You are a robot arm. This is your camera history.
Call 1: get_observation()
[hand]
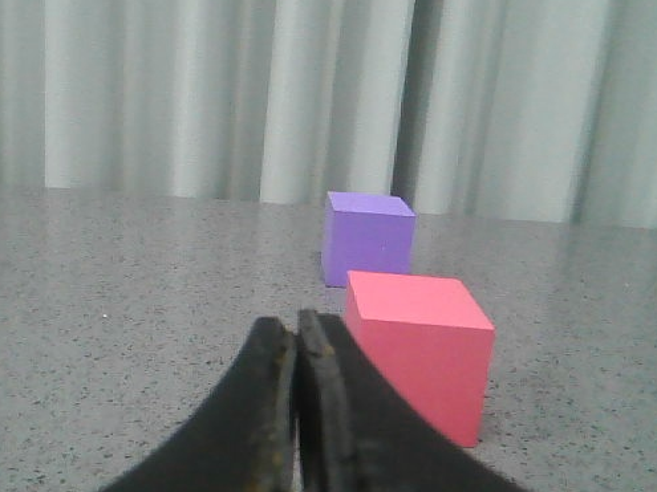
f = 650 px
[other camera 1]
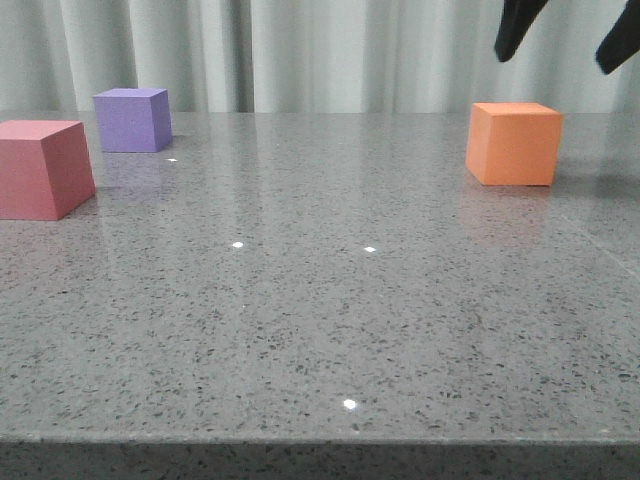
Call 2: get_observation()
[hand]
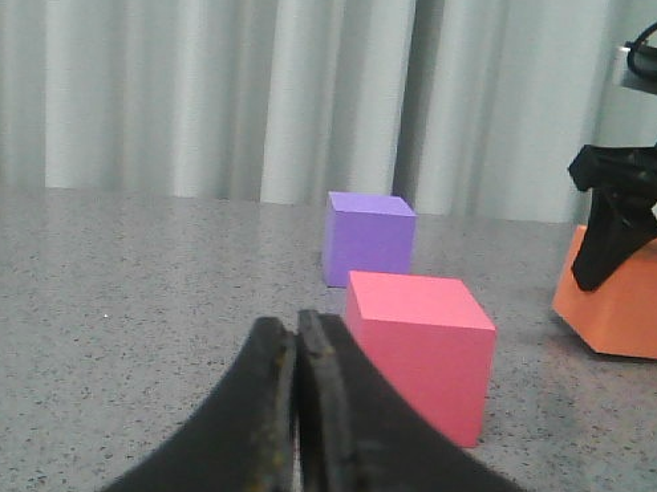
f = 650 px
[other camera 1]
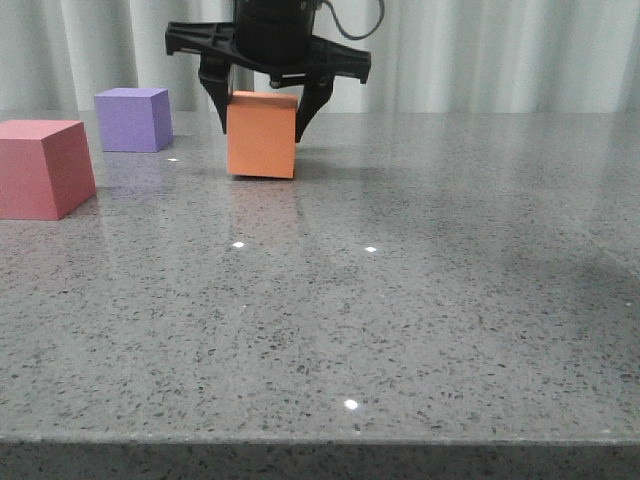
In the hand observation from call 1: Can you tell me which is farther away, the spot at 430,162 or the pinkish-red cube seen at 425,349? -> spot at 430,162
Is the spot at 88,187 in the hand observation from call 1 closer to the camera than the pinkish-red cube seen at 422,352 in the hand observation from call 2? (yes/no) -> no
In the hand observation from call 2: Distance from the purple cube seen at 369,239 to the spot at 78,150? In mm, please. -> 380
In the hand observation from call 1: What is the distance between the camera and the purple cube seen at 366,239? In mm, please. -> 481
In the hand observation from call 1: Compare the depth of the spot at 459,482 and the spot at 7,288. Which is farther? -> spot at 7,288
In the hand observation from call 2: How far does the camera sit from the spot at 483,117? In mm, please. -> 754
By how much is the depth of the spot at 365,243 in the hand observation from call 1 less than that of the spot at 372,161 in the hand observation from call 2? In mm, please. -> 242
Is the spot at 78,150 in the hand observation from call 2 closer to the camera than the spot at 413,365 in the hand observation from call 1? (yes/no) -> no
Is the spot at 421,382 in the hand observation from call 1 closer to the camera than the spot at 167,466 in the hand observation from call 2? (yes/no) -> no
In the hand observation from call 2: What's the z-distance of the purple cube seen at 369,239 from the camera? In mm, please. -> 481
